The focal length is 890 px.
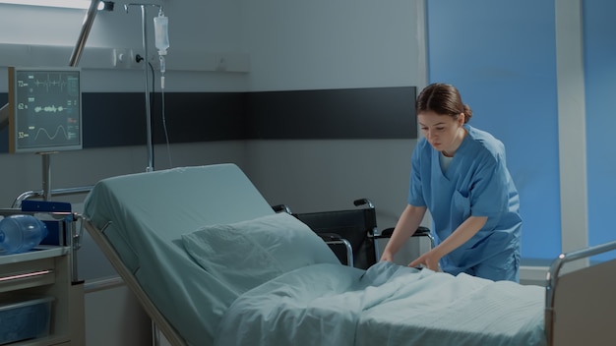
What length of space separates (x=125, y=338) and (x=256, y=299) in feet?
2.24

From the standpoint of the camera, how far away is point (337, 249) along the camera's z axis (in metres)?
4.61

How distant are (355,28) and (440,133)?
1941 millimetres

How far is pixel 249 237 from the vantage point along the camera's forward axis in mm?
3201

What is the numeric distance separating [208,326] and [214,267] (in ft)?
0.85

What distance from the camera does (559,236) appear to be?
4.59m

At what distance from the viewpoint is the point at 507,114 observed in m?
4.70

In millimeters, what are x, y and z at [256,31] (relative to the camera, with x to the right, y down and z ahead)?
(-317, -866, 5469)

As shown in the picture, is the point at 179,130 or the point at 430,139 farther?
the point at 179,130

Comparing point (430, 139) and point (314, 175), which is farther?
point (314, 175)

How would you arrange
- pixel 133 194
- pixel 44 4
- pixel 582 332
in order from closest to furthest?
pixel 582 332
pixel 133 194
pixel 44 4

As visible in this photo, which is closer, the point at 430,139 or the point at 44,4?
the point at 430,139

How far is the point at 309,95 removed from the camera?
17.3 ft

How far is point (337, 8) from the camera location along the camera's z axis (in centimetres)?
512

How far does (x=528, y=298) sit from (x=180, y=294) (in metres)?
1.11

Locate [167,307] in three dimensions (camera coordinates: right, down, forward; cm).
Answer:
(-46, 44, 292)

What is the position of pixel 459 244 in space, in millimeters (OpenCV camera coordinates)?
(535, 253, 3160)

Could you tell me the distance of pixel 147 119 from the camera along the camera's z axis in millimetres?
4613

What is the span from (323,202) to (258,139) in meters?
0.62

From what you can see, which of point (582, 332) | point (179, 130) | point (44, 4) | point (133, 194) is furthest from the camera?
point (179, 130)

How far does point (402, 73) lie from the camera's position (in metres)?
4.89

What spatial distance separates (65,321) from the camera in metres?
2.95

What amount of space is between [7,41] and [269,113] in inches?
70.1
